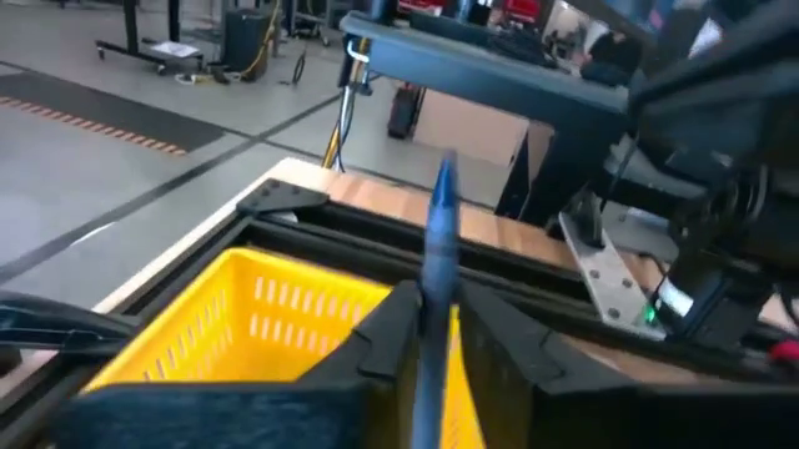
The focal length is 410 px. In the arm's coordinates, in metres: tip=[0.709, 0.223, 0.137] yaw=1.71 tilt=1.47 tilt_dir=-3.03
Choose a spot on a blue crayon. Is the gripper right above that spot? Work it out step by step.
Blue crayon: pixel (437, 270)
Where the gripper would land: (440, 298)
Error right in the image ≈ -0.003 m
Error up in the image ≈ -0.001 m
Image right, in the arm's axes = (cos(yaw), sin(yaw)) = (cos(1.71), sin(1.71)) = (-0.139, 0.990)
Image up, in the arm's axes = (-sin(yaw), cos(yaw)) = (-0.990, -0.139)
Move = error right × image right + error up × image up = -0.003 × (-0.139, 0.990) + (-0.001) × (-0.990, -0.139) = (0.001, -0.003) m
Target = tip + move = (0.709, 0.223) + (0.001, -0.003) = (0.710, 0.220) m
Length of the move = √(0.001² + (-0.003)²) = 0.003 m
Lined up (within 0.02 m)? 0.003 < 0.02, so yes
